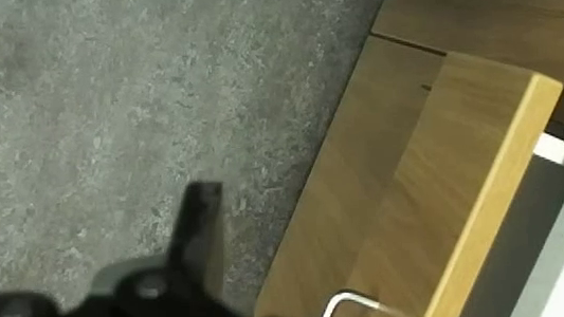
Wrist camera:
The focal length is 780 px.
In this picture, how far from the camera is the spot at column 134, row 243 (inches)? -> About 50.7 inches.
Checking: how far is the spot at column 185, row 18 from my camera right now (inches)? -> About 48.1 inches.
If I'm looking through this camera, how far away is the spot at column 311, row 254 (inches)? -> About 38.5 inches.
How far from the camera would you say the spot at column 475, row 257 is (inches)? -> About 17.4 inches.
